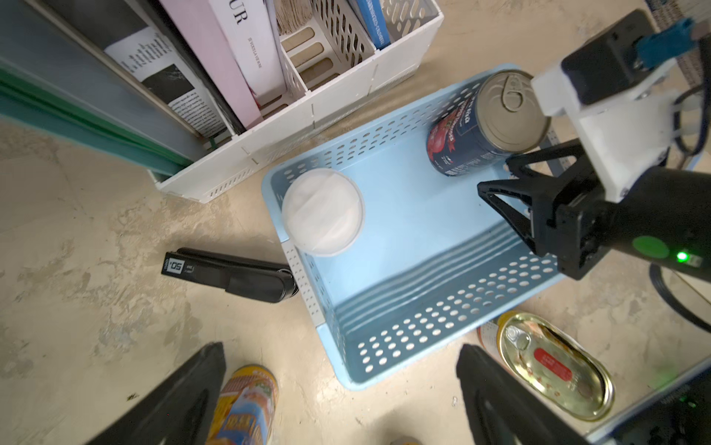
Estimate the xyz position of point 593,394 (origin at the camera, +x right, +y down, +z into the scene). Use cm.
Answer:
(27.9, 18.7, 27.8)

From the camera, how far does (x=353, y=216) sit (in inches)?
7.40

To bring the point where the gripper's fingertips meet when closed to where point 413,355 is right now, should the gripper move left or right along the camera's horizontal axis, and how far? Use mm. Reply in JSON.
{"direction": "right", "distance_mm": 64}

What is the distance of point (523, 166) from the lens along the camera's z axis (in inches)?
9.33

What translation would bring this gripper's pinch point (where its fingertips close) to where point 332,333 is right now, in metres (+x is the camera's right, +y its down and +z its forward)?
(-0.011, 0.053, 0.138)

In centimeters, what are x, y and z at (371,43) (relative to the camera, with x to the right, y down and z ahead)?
(2.7, -15.7, 24.2)

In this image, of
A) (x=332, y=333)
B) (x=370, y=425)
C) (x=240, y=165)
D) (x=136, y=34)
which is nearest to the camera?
(x=136, y=34)

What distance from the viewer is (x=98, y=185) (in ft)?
0.999

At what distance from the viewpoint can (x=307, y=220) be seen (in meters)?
0.185

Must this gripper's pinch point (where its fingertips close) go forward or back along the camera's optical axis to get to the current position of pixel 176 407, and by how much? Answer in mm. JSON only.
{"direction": "back", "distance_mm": 24}

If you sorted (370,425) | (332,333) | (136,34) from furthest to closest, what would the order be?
(370,425), (332,333), (136,34)

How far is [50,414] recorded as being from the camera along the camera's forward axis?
27.9 cm

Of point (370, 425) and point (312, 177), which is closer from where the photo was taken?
point (312, 177)

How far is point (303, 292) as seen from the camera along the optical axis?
0.748 ft

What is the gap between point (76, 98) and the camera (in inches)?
5.26

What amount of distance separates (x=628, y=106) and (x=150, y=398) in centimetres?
24.4

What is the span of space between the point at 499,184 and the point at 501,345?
17.1 centimetres

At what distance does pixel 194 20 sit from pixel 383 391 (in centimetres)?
36.7

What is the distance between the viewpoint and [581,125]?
14.7 centimetres

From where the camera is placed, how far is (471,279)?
0.313m

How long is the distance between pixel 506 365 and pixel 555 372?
0.193 ft

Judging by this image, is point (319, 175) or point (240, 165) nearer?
point (319, 175)

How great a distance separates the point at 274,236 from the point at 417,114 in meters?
0.214

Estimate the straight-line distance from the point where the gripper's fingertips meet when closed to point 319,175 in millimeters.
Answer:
130

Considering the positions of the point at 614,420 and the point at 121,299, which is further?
the point at 614,420

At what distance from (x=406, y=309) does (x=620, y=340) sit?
29.4 cm

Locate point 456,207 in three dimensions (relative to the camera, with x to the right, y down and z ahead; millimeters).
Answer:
(147, -11, 325)
